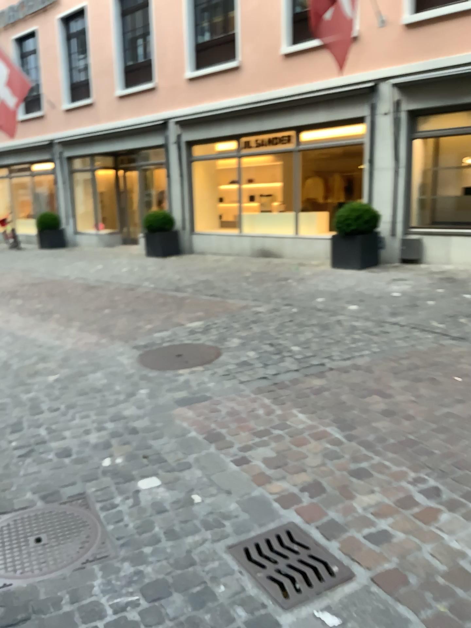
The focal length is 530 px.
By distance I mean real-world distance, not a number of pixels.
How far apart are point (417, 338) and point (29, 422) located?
3.17m

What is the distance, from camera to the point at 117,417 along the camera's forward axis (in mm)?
3229

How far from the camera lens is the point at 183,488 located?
2.41 m

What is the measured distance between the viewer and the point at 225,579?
1812 mm

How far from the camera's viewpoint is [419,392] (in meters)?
3.36

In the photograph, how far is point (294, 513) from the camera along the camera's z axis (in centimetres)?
219

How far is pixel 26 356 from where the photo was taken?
4707 millimetres

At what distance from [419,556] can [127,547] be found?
1.07 m

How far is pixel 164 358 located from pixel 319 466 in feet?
7.11

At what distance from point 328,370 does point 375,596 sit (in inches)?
88.8

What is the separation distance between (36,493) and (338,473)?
1.39m

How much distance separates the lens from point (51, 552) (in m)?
2.00

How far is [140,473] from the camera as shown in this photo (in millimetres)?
2539

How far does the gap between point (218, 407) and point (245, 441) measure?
0.52 metres

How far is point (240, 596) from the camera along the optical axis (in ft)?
5.67

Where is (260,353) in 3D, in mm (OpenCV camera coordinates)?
(214, 387, 4426)

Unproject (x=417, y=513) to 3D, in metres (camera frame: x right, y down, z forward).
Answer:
(0.73, 0.82, 2.12)

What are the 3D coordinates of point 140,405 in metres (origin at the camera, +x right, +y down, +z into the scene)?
(-0.61, 0.63, 3.43)
